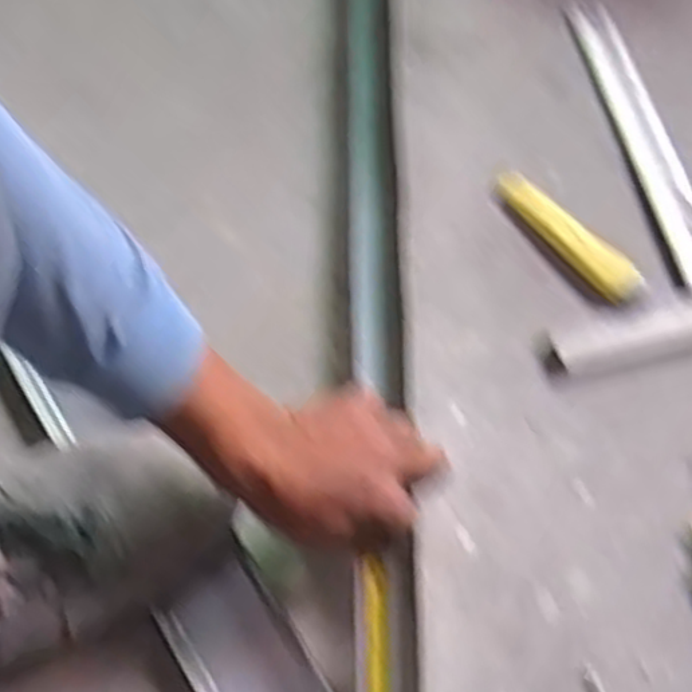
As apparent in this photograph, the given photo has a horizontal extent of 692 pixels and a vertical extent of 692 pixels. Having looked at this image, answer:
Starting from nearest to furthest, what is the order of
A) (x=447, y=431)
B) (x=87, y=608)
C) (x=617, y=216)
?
(x=87, y=608)
(x=447, y=431)
(x=617, y=216)

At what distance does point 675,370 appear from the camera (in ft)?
2.365

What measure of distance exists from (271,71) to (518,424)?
15.85 inches

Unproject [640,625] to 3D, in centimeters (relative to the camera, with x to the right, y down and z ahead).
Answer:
(21.2, 20.1, 64.1)

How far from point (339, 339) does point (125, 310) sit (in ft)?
0.884

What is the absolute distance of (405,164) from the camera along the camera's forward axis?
79.3 cm

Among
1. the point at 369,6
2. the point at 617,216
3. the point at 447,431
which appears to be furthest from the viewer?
the point at 369,6

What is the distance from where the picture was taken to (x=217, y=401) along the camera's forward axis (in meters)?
0.561

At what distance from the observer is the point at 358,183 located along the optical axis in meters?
0.797

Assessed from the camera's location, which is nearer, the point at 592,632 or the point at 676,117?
the point at 592,632

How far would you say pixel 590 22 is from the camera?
87.7cm

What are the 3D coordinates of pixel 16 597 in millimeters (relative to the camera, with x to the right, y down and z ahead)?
(-199, 153, 572)

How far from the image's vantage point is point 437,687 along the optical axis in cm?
62.4

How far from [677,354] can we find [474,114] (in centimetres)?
28.5

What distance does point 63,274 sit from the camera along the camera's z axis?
478 mm

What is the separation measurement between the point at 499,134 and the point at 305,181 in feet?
0.583

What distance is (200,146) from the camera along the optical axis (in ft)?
2.798

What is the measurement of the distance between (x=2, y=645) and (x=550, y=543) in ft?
1.232

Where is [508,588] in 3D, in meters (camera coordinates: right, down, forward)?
(0.118, 0.176, 0.656)

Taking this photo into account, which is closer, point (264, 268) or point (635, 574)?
point (635, 574)

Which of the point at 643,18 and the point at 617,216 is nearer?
the point at 617,216

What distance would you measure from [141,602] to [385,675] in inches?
6.86

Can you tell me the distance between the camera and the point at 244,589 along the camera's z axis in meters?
0.668
